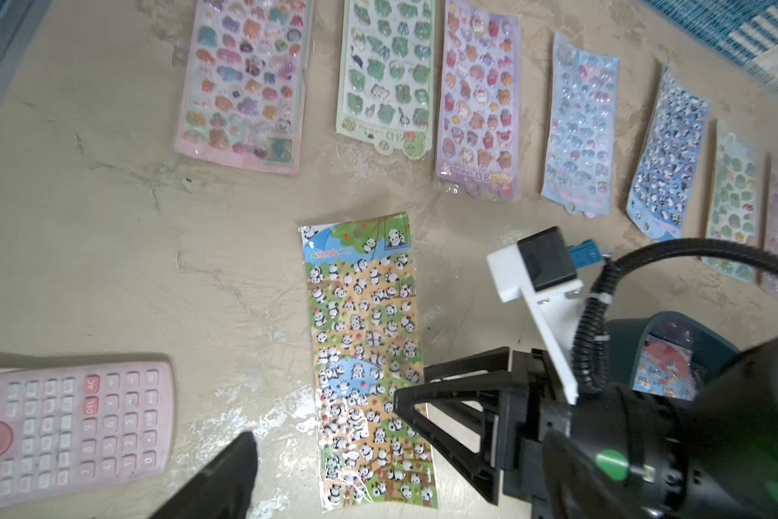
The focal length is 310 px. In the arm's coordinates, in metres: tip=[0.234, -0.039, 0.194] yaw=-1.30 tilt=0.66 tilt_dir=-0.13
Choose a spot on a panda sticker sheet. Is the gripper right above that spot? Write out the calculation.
Panda sticker sheet: at (369, 363)
Spot straight below the gripper: (339, 359)
Error right in the image ≈ 0.027 m
Error up in the image ≈ -0.005 m
Image right, in the arm's axes = (cos(yaw), sin(yaw)) = (cos(-1.30), sin(-1.30)) = (0.267, -0.964)
Image up, in the arm's axes = (-sin(yaw), cos(yaw)) = (0.964, 0.267)
Move = error right × image right + error up × image up = 0.027 × (0.267, -0.964) + (-0.005) × (0.964, 0.267) = (0.002, -0.027) m
Goal = tip + move = (0.234, -0.039) + (0.002, -0.027) = (0.236, -0.066) m
Length of the move = √(0.002² + (-0.027)²) = 0.027 m
Lined up (within 0.02 m)? 0.027 ≥ 0.02, so no
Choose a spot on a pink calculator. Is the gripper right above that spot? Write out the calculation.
Pink calculator: at (70, 430)
Spot straight below the gripper: (339, 359)
Error right in the image ≈ -0.176 m
Error up in the image ≈ -0.036 m
Image right, in the arm's axes = (cos(yaw), sin(yaw)) = (cos(-1.30), sin(-1.30)) = (0.267, -0.964)
Image up, in the arm's axes = (-sin(yaw), cos(yaw)) = (0.964, 0.267)
Move = error right × image right + error up × image up = -0.176 × (0.267, -0.964) + (-0.036) × (0.964, 0.267) = (-0.082, 0.160) m
Goal = tip + move = (0.234, -0.039) + (-0.082, 0.160) = (0.152, 0.121) m
Length of the move = √((-0.082)² + 0.160²) = 0.180 m
Lined up (within 0.02 m)? 0.180 ≥ 0.02, so no
